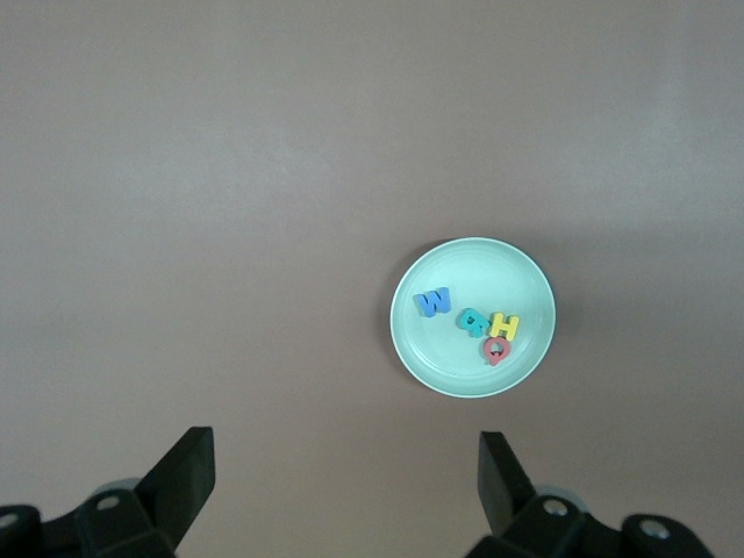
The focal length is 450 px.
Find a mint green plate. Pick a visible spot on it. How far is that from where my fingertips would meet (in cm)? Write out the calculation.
Where the fingertips would meet: at (347, 454), depth ≈ 16.4 cm
Mint green plate: at (489, 278), depth ≈ 55.8 cm
Forward = object depth − fingertip depth = 55.8 − 16.4 = 39.4 cm
Right of the fingertips ≈ 15.2 cm
Down from the fingertips ≈ -6.9 cm
Straight-line distance = √(forward² + right² + down²) = √(39.4² + 15.2² + (-6.9)²) = 42.8 cm
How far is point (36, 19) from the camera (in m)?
0.518
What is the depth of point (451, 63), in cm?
52.2
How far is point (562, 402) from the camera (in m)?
0.590
